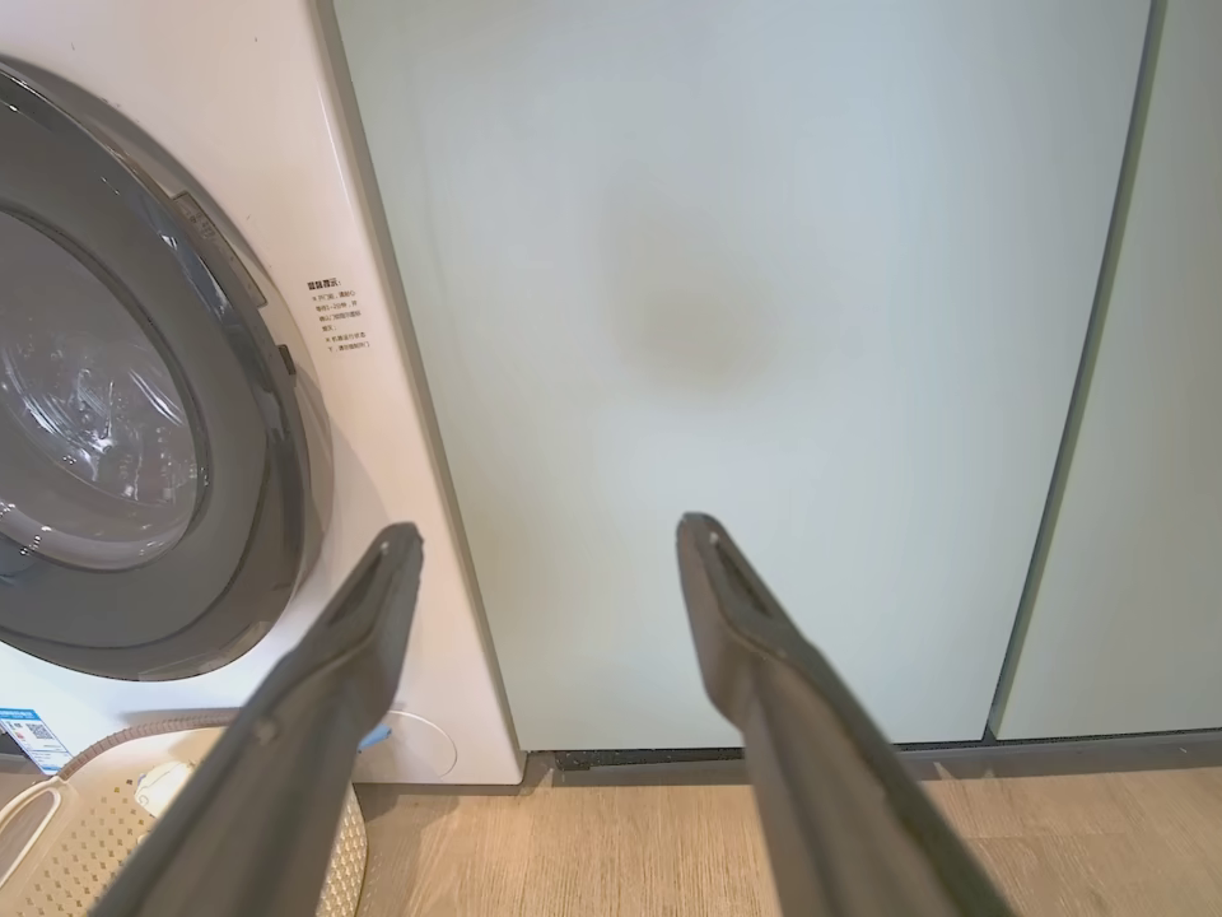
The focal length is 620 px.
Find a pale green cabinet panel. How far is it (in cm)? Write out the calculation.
Location: (760, 381)
Endpoints: (427, 375), (1076, 375)
Apparent span = 1076 - 427 = 649 px
Actual span ≈ 41.2 cm
Distance = focal length × actual span / apparent span = 620 × 41.2 / 649 = 39.4 cm
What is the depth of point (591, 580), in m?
0.483
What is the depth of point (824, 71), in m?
0.314
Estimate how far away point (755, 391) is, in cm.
39.9
